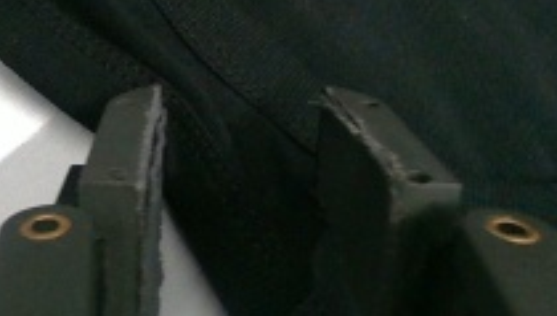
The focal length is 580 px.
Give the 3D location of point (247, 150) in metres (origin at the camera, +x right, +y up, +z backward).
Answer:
(-0.005, 0.001, -0.098)

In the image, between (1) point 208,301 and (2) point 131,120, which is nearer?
(2) point 131,120

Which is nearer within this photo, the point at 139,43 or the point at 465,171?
the point at 139,43

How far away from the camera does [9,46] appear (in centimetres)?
9.8

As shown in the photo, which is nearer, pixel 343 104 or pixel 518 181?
pixel 343 104

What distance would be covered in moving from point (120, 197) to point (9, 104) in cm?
5.4

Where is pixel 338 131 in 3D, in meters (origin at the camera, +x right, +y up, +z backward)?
(0.009, 0.004, -0.090)

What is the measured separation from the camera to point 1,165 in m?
0.104

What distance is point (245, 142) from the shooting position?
0.098 m

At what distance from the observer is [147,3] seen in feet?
0.325

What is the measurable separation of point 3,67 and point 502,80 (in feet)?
0.373

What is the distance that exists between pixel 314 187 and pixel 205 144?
0.020m

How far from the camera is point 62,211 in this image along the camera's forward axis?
67 mm

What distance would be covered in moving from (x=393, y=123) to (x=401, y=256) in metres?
0.021

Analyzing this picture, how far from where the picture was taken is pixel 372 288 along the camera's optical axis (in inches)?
3.17

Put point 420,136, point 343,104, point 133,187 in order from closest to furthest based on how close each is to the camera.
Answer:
1. point 133,187
2. point 343,104
3. point 420,136

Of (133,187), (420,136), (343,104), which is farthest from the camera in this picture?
(420,136)

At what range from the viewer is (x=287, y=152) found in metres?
0.100

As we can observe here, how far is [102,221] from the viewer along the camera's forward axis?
0.225ft

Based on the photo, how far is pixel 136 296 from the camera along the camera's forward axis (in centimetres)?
7.1

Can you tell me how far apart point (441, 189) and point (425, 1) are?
8.3 cm

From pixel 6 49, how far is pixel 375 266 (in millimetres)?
73

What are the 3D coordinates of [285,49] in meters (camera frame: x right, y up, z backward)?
(0.001, 0.020, -0.108)
